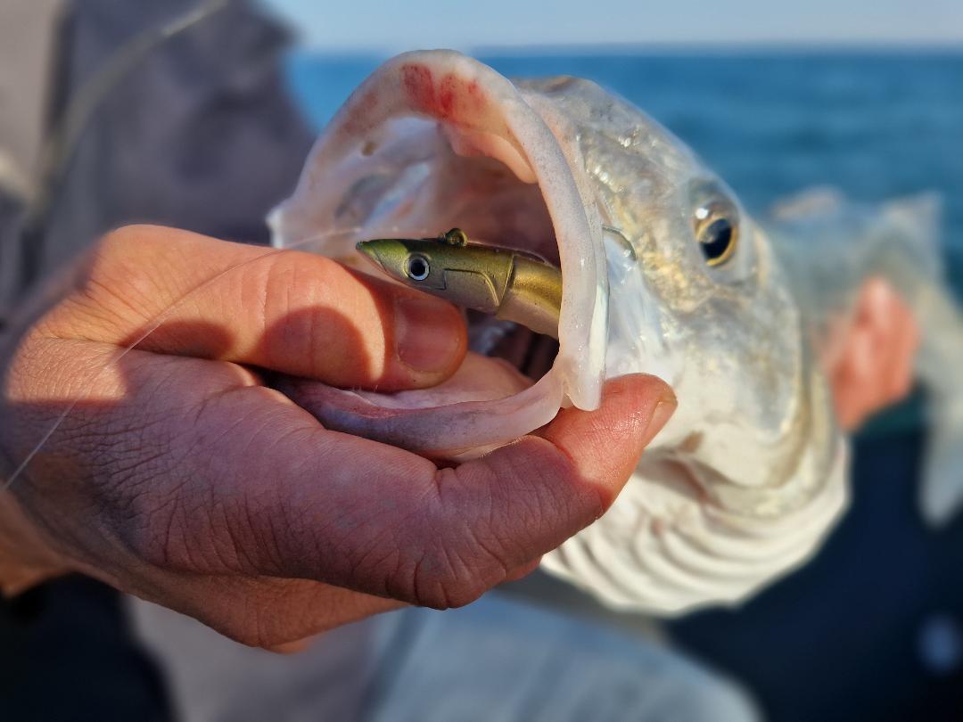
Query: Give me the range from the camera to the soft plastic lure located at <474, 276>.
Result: Around 20.5 cm.
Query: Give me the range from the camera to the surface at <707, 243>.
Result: Around 25.6 cm.
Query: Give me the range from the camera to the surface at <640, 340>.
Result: Around 23.4 cm.
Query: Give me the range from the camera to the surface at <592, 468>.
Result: Around 20.4 cm.
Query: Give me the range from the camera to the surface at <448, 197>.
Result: Around 23.4 cm.
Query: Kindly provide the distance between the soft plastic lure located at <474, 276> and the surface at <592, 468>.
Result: That's roughly 3.9 cm.
